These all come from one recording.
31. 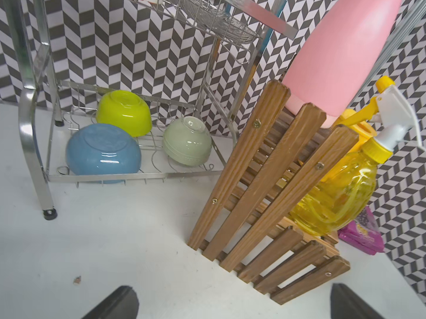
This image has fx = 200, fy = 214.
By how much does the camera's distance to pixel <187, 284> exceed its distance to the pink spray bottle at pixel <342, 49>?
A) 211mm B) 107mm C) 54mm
B)
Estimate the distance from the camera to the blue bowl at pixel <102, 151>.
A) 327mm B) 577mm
A)
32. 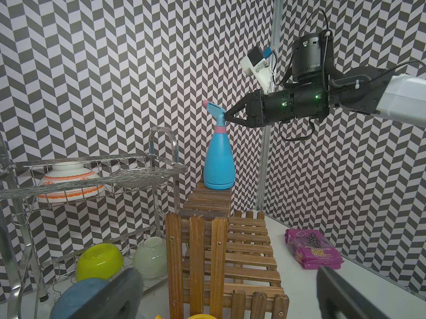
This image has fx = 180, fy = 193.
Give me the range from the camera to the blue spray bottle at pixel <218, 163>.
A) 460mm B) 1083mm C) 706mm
A)
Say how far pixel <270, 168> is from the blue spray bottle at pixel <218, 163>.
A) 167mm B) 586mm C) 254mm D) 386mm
B)
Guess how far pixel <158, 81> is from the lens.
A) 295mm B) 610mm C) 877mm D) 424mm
B)
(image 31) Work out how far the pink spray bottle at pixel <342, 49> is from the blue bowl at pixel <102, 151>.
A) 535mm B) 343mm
B)
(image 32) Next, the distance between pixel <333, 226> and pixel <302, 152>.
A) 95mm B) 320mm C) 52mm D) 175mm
B)
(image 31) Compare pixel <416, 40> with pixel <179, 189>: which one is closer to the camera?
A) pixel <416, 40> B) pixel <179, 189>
B)
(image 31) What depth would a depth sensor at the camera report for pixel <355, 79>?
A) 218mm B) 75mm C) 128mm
A)
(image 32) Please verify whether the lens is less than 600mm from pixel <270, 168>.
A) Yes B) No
B)
